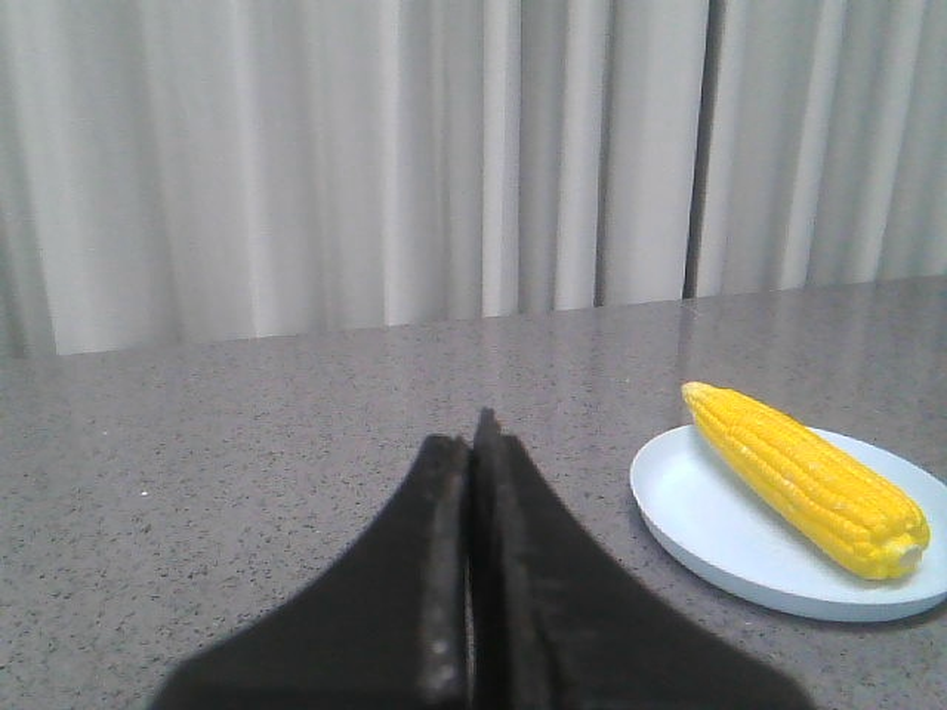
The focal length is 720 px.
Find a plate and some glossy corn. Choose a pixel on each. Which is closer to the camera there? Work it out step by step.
Plate: at (702, 514), depth ≈ 43.3 cm
Glossy corn: at (863, 521), depth ≈ 36.5 cm
Compare the depths: 36.5 < 43.3
Answer: glossy corn
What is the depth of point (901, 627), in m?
0.348
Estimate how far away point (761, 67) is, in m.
0.809
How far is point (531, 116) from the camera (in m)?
0.761
